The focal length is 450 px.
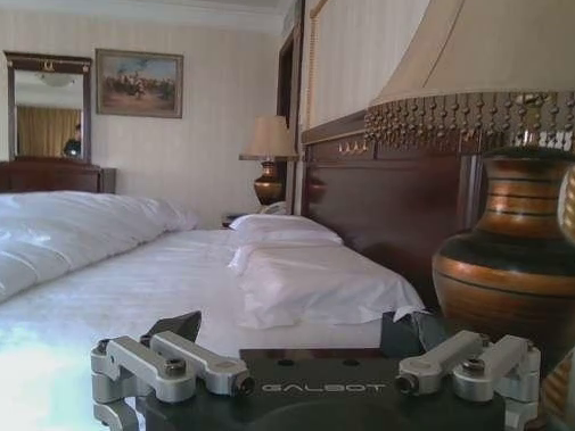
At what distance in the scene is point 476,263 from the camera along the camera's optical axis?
0.538 meters

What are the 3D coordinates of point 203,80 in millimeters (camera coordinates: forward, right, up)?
(4280, -809, 1303)

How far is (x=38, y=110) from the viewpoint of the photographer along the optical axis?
13.202 ft

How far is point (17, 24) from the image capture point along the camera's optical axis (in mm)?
3962

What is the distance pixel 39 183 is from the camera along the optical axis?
3705 millimetres

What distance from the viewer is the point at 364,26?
6.193 feet

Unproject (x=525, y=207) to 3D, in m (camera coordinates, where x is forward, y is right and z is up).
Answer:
(0.544, 0.291, 0.010)

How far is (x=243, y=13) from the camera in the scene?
4269mm

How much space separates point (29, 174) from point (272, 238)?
9.129 ft

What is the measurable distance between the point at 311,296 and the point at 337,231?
1.021 meters

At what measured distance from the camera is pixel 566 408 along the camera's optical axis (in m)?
0.780

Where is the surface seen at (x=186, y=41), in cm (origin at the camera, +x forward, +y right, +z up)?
(421.4, -96.0, 165.2)

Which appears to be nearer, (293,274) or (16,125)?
(293,274)

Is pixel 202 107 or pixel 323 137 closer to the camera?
pixel 323 137

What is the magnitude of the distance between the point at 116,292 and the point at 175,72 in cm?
340.3

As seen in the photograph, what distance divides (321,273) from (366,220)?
607 millimetres

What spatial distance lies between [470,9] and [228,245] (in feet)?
5.813

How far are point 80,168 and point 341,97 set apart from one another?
2.545 m

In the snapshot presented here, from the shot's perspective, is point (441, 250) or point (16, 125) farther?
point (16, 125)

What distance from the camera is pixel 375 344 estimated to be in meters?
1.013

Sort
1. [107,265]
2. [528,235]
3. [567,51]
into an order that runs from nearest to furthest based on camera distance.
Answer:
[567,51], [528,235], [107,265]

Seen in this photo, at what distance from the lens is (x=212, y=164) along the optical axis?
4.380 meters

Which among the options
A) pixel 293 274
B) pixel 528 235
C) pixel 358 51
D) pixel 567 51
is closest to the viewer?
pixel 567 51
